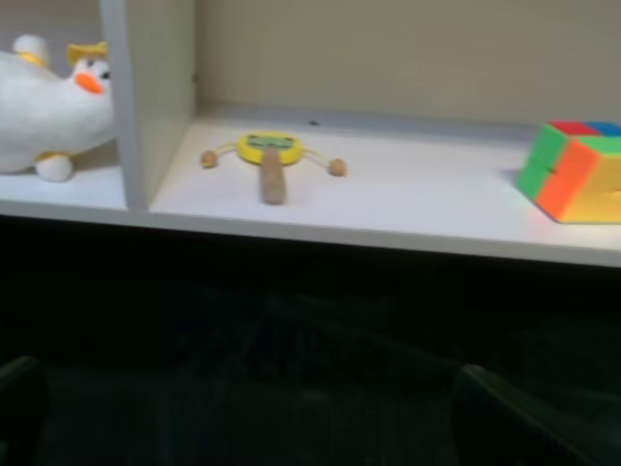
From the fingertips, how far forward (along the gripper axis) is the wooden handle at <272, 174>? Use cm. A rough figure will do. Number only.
20
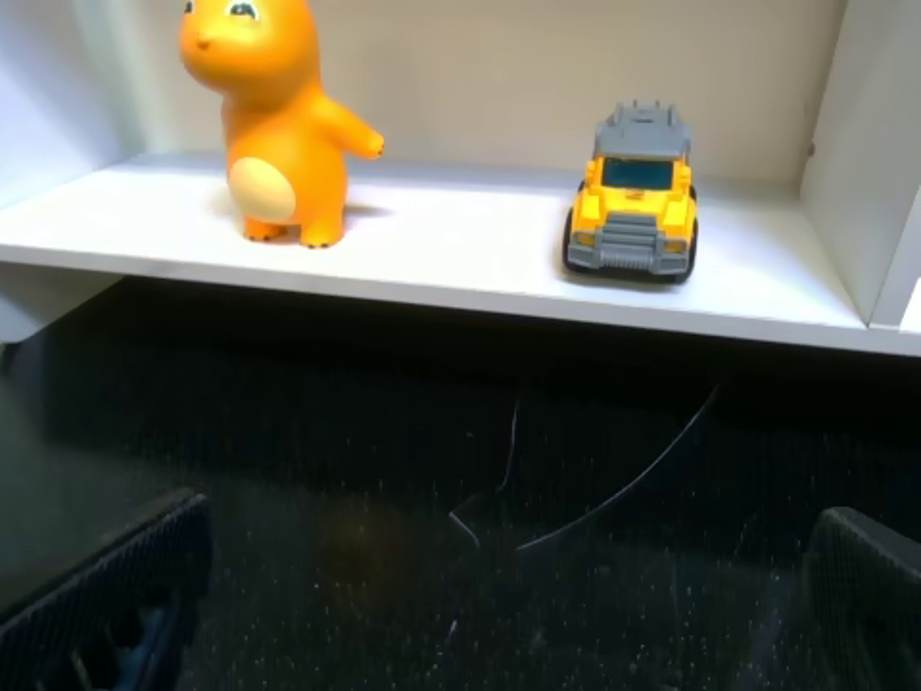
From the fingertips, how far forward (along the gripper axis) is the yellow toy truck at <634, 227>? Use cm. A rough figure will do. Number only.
21
